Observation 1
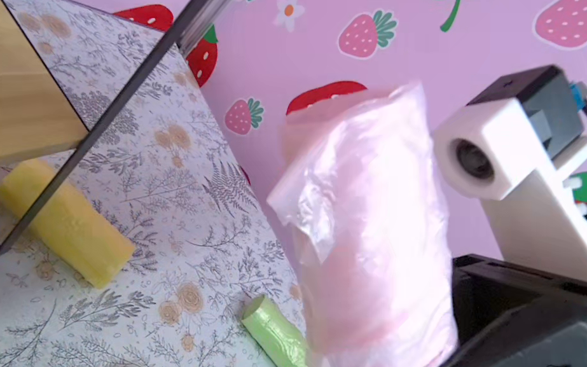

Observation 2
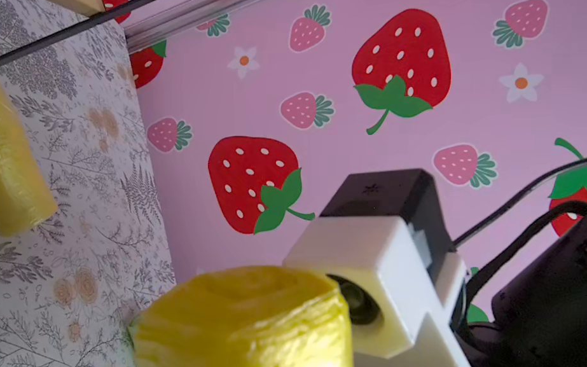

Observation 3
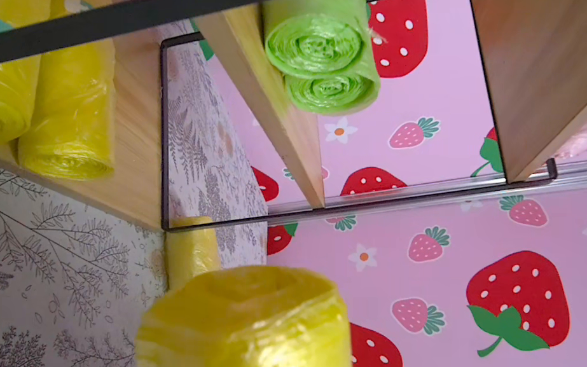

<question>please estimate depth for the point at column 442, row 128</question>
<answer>approx. 81.4 centimetres</answer>
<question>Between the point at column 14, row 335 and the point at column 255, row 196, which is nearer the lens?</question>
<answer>the point at column 14, row 335</answer>
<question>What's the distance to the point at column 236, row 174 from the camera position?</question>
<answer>approx. 72.0 centimetres</answer>
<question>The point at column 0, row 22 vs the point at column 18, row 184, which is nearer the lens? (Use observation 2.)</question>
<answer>the point at column 18, row 184</answer>
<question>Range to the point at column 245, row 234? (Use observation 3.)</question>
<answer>approx. 72.5 centimetres</answer>
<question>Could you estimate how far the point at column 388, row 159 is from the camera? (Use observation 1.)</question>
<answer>approx. 13.8 centimetres</answer>
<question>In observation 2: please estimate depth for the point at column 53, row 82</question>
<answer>approx. 51.4 centimetres</answer>
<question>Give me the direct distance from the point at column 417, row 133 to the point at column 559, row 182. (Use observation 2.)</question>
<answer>approx. 22.2 centimetres</answer>
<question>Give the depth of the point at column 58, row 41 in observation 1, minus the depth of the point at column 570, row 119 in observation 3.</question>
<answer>31.8 centimetres</answer>
